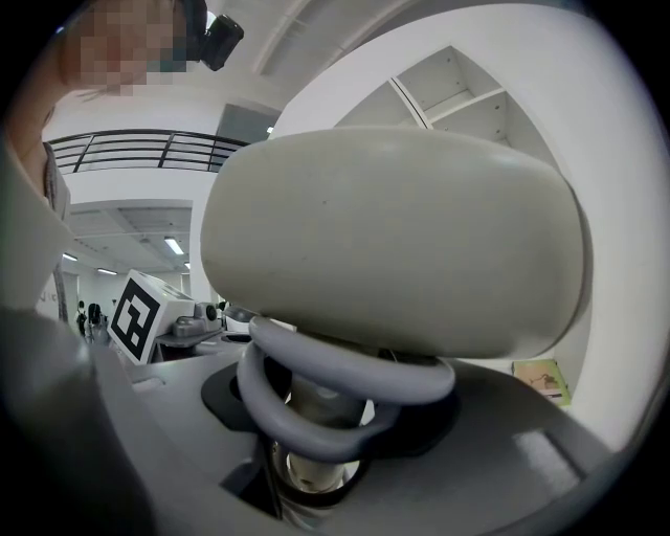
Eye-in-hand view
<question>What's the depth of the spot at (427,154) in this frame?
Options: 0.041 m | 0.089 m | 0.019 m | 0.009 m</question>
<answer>0.041 m</answer>
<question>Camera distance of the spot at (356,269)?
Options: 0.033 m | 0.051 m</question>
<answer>0.051 m</answer>
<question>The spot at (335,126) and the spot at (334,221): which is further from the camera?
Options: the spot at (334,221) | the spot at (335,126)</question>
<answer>the spot at (335,126)</answer>
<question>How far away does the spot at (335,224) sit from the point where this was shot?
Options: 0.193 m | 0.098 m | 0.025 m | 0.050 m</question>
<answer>0.050 m</answer>
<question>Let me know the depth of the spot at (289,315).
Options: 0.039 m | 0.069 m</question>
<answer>0.069 m</answer>
